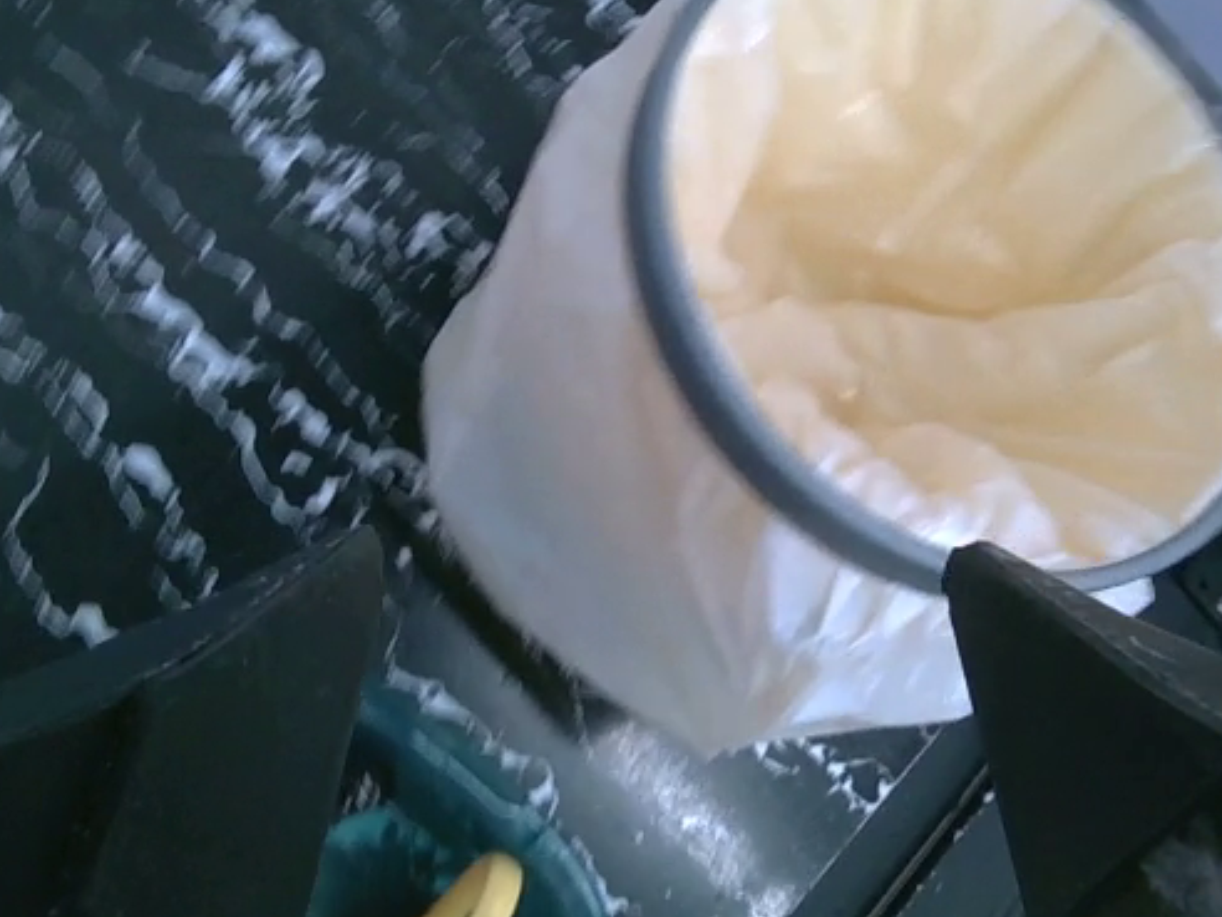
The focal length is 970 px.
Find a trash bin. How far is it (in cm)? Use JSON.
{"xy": [885, 269], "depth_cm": 48.4}
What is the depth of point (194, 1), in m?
0.51
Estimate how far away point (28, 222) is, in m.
0.45
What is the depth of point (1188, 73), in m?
0.36
